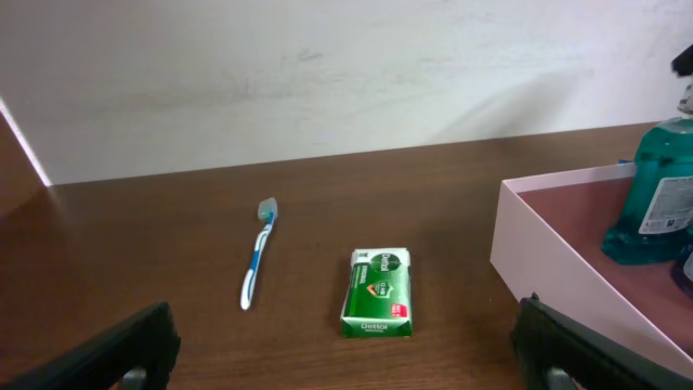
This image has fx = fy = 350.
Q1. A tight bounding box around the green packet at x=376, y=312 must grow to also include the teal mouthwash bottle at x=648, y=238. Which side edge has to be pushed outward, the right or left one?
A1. right

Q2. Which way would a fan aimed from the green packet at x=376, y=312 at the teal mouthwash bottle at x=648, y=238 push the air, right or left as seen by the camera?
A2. right

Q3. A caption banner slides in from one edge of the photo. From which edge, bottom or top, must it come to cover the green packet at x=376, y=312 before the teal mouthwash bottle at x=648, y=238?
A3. bottom

